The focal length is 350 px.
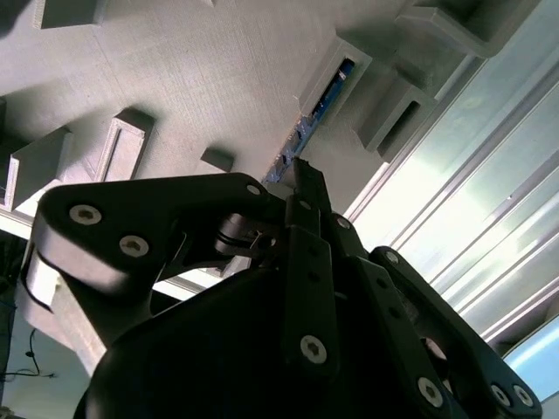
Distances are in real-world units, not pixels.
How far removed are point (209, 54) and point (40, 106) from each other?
0.10m

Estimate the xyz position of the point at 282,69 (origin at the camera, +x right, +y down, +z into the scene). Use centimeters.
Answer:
(0.2, -6.7, 16.9)

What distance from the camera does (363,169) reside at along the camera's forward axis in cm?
19.7

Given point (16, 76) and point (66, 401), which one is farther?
point (66, 401)

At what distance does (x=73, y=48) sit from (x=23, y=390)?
2112 mm

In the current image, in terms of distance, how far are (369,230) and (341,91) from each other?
10.4 centimetres

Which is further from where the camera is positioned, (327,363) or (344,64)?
(344,64)

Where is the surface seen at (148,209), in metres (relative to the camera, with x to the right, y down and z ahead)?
(-0.033, 0.001, 0.086)

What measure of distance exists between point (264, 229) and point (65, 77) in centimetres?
13.9

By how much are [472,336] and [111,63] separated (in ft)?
0.62

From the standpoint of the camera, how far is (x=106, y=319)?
6.9 cm

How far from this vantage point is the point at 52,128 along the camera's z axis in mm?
189

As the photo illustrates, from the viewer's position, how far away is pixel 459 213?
216 mm

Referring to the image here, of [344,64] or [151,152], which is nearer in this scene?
[344,64]

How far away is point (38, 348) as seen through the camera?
57.86 inches

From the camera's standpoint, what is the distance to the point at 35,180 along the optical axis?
0.588 feet

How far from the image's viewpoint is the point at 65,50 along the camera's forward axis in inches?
6.56

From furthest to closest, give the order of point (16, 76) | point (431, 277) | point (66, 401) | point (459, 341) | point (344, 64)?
point (66, 401)
point (431, 277)
point (16, 76)
point (344, 64)
point (459, 341)

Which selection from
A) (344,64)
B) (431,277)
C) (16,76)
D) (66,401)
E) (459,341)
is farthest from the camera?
(66,401)

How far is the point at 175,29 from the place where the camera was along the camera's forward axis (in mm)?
161

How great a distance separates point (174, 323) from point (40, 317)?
40 mm

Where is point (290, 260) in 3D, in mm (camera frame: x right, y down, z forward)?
(3, 14, 88)

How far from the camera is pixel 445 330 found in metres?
0.10
